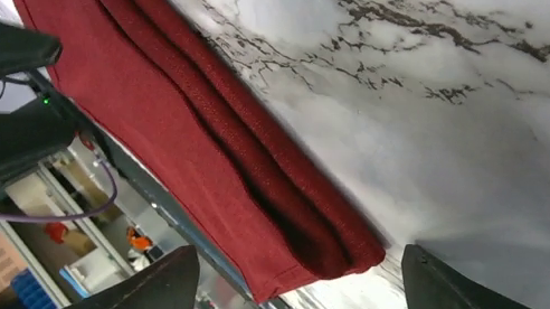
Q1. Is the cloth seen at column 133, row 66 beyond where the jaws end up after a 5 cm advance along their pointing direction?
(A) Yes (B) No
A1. A

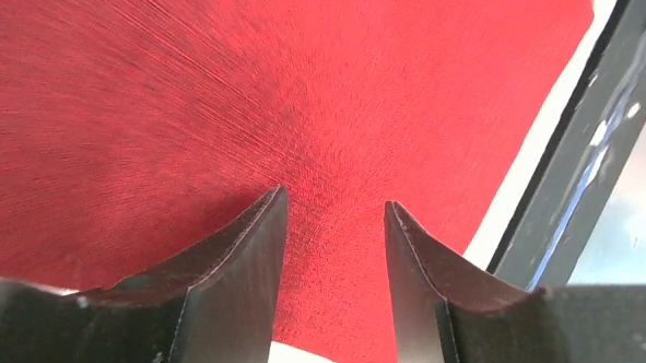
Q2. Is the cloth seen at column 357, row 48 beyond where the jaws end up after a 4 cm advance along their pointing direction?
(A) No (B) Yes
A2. B

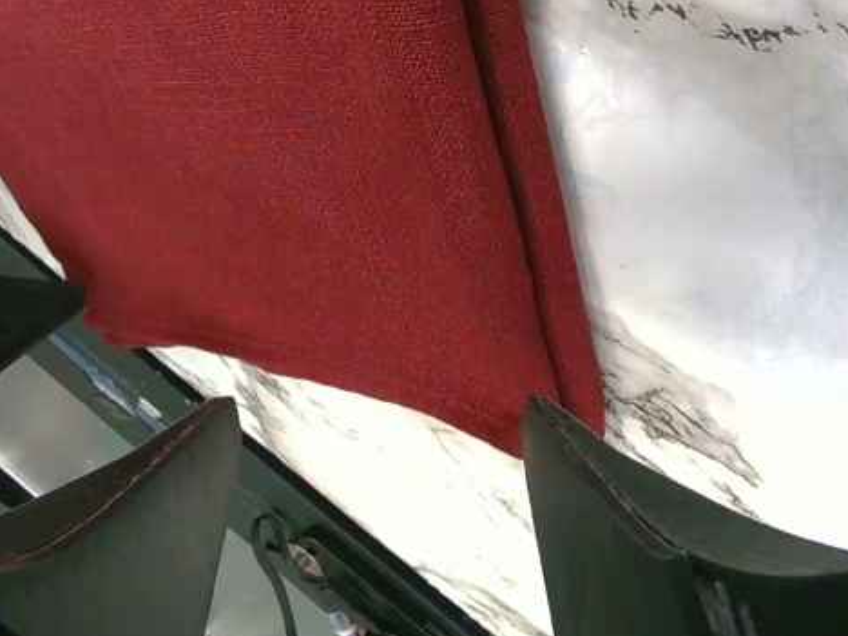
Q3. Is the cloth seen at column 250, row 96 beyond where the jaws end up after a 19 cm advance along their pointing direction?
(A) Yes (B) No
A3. B

